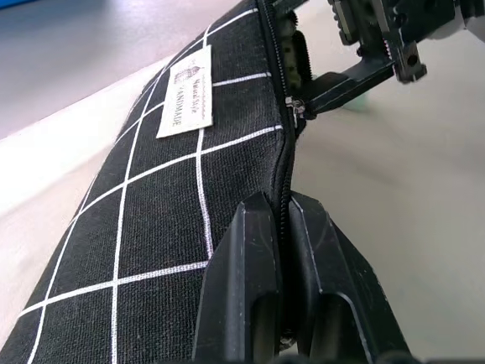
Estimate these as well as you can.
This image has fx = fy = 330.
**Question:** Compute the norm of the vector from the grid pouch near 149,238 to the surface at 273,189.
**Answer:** about 4.5 centimetres

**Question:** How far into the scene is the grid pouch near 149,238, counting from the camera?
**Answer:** about 11.0 centimetres

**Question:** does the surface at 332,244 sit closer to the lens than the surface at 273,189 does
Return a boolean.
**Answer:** true

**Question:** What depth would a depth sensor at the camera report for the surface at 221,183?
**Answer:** about 11.1 centimetres

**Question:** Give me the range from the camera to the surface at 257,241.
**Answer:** about 6.9 centimetres

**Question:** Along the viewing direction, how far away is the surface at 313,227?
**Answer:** about 7.4 centimetres

